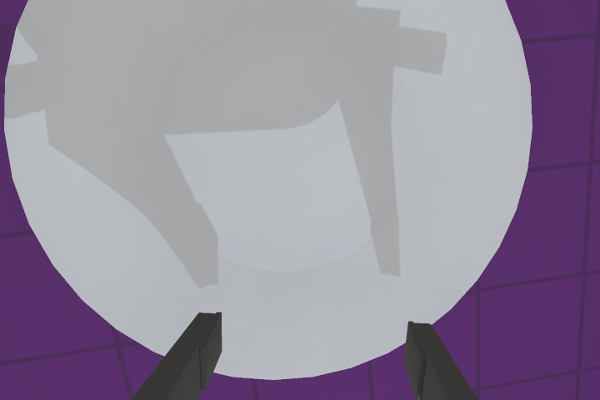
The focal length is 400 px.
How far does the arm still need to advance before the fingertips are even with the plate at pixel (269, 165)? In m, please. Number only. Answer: 0.031
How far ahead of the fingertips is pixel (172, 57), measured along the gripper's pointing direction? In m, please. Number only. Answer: 0.028
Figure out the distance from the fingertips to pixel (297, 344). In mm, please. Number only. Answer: 26
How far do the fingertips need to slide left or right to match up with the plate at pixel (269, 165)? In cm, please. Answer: 1.8 left
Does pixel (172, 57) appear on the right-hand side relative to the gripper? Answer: Nope
